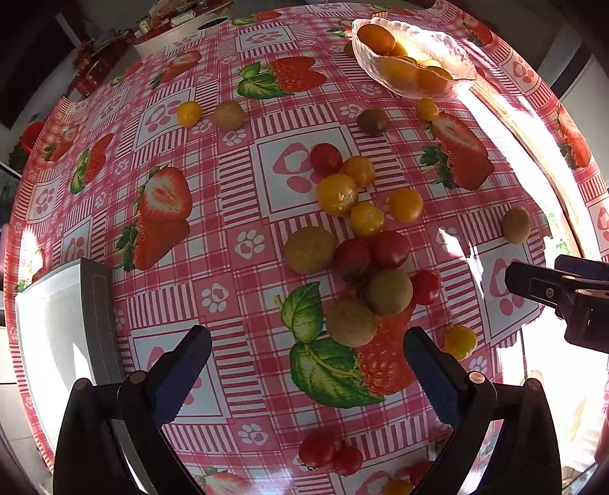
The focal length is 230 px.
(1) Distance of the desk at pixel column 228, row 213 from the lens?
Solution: 14.6 cm
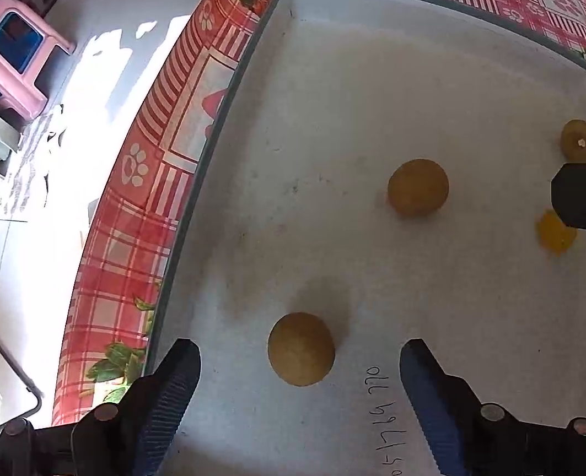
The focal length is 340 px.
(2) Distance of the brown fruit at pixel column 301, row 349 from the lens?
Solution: 11.5 cm
